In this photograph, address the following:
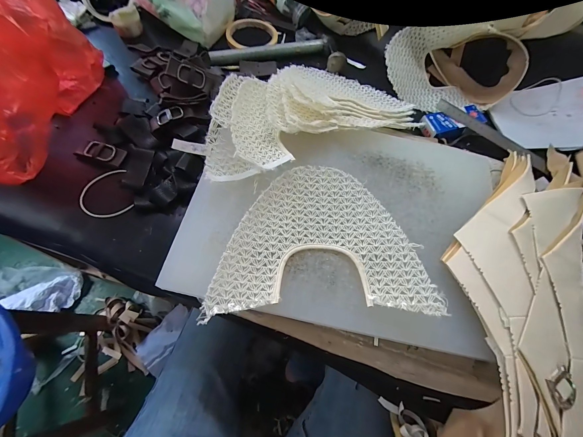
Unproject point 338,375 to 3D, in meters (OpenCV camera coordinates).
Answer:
(0.069, 0.233, 0.390)

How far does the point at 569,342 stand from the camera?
0.805ft

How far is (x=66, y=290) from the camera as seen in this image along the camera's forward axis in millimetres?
907

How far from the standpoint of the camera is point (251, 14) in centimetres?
51.1

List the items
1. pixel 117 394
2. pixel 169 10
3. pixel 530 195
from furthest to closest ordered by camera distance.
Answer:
1. pixel 117 394
2. pixel 169 10
3. pixel 530 195

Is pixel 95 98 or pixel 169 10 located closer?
pixel 95 98

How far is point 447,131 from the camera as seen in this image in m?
0.417

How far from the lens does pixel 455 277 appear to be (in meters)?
0.272

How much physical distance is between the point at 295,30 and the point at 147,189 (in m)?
0.409

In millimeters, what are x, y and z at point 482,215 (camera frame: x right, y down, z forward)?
(219, -4, 301)

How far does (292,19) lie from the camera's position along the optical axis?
50.1 cm

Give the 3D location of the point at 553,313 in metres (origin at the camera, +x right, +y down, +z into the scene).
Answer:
(0.246, 0.089, 0.248)

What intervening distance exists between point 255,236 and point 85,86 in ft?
1.191

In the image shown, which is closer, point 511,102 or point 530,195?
point 530,195

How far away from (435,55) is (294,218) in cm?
45.3

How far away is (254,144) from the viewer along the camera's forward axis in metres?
0.300

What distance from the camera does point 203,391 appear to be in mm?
344

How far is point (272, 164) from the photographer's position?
0.283 m

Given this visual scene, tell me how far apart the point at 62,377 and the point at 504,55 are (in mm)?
1404

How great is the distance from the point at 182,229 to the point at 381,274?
0.211 meters

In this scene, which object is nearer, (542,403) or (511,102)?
(542,403)

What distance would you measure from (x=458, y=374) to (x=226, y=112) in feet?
1.256

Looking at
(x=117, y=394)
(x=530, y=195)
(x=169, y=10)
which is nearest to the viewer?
(x=530, y=195)
